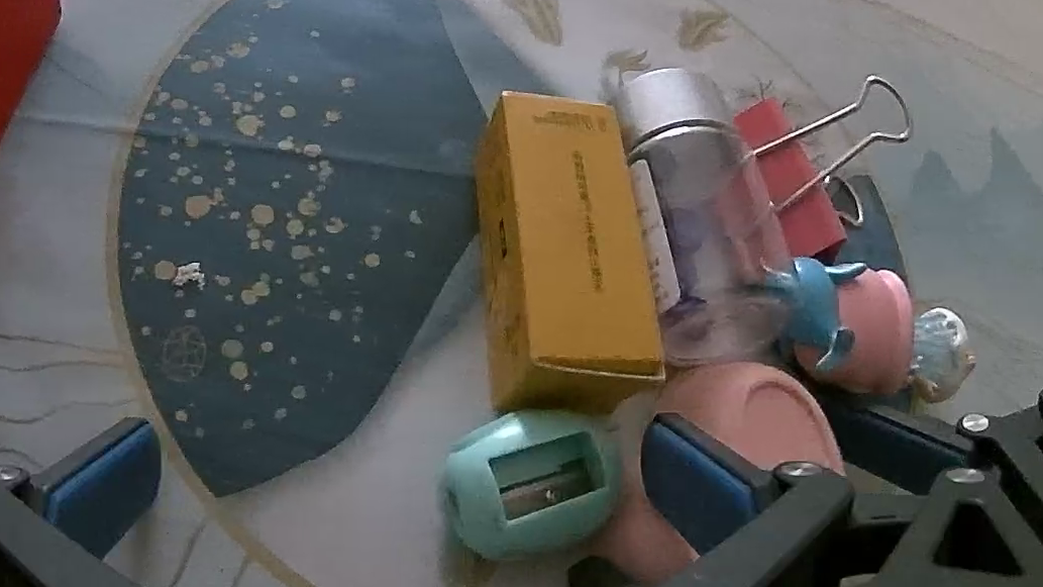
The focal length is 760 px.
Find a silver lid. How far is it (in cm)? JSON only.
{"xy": [654, 101], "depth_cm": 18.3}
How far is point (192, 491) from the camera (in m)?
0.153
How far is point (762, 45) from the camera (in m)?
0.259
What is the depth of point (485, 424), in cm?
15.5
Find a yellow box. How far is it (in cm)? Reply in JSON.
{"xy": [570, 316], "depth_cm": 15.1}
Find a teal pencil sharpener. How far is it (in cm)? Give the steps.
Location: (531, 480)
Edge pixels: (443, 503), (619, 460)
Size in pixels = √((619 − 443)² + (503 − 460)²) = 181 px
Physical size ≈ 3.7 cm
Depth = focal length × physical size / size in pixels = 760 × 3.7 / 181 = 15.5 cm
